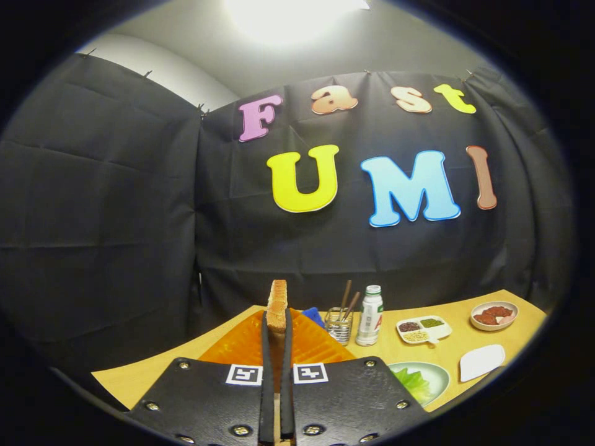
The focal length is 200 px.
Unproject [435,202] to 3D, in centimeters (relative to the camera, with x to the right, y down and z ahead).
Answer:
(51.0, -9.2, 61.9)

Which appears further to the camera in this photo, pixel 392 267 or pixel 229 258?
pixel 229 258

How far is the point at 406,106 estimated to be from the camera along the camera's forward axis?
659 millimetres

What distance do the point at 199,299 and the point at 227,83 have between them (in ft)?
7.21

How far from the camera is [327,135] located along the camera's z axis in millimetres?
799

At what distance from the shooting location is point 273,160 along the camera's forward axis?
2.856 ft

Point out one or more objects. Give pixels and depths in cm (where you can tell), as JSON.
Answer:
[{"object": "utensil holder", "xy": [338, 325], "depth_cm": 48.9}, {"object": "plate", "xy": [437, 371]}, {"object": "orange mat", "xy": [310, 347]}]

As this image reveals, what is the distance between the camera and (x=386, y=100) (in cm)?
69.7

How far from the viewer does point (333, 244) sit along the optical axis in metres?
0.76

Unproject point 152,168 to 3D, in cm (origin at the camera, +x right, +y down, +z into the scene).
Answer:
(-65.2, -29.6, 72.2)

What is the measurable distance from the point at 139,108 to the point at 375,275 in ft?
4.44

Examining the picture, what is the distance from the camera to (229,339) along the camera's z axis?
89mm

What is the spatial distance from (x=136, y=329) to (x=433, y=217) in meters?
1.29

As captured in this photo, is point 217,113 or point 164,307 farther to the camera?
point 217,113

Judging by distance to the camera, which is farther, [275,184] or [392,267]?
[275,184]

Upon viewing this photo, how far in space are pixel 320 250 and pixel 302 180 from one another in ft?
1.08

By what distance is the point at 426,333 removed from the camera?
415 mm

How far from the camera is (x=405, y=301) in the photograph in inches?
25.28
